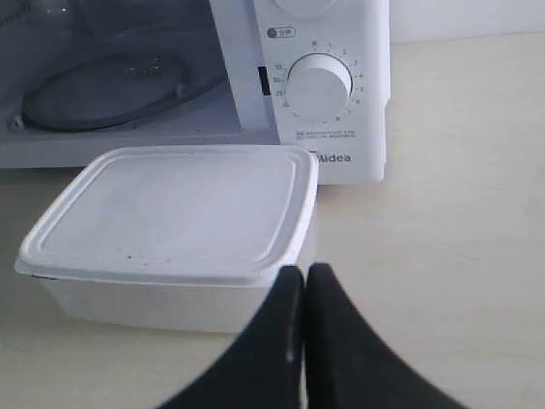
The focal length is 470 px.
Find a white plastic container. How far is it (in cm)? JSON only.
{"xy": [166, 237], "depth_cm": 30.2}
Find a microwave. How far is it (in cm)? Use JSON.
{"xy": [126, 51], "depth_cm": 58.7}
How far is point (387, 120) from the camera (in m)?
0.499
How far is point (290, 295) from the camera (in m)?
0.097
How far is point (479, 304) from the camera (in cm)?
30.6
